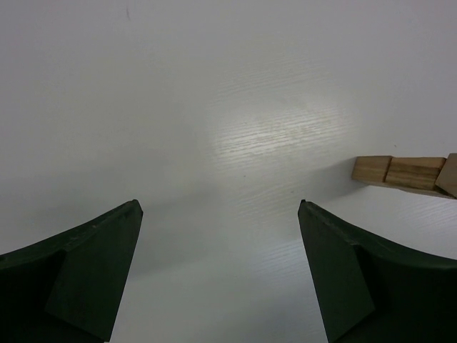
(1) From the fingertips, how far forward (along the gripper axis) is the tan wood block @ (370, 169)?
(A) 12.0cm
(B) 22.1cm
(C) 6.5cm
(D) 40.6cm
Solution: (A)
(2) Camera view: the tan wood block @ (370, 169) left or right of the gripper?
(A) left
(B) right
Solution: (B)
